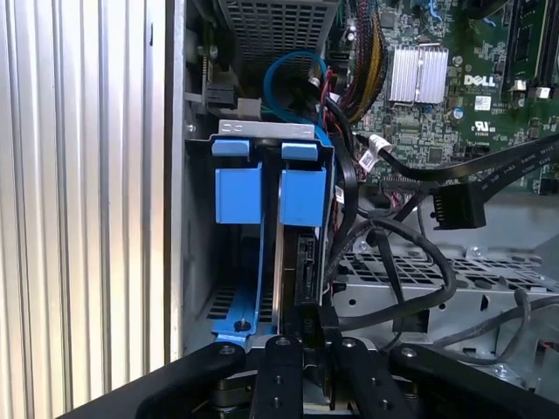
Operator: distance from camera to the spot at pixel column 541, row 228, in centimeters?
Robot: About 31.6 centimeters from the camera.
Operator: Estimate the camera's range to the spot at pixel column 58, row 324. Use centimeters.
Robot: Estimated at 33.1 centimeters.
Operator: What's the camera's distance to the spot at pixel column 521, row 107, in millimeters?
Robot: That's 288 millimeters.
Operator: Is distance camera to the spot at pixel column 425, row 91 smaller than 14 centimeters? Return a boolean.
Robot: False
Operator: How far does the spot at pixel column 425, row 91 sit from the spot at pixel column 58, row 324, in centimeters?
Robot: Straight line: 39.6 centimeters.
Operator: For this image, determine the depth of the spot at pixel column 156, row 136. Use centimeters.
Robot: About 31.1 centimeters from the camera.
